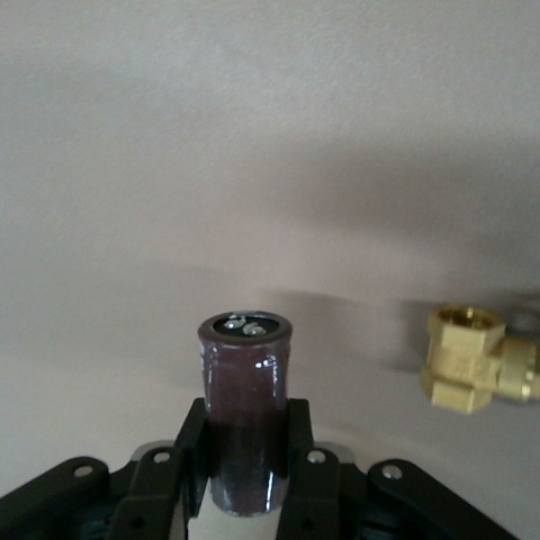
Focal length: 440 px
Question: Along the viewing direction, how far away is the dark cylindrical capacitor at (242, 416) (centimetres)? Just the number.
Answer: 13.1

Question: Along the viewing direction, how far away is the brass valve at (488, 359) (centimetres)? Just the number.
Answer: 15.4

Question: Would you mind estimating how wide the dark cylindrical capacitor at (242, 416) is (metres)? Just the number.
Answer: 0.025

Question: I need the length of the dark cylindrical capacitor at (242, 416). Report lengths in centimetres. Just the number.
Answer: 6.6

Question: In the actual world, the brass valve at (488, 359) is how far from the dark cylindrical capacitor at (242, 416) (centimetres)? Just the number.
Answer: 8.9

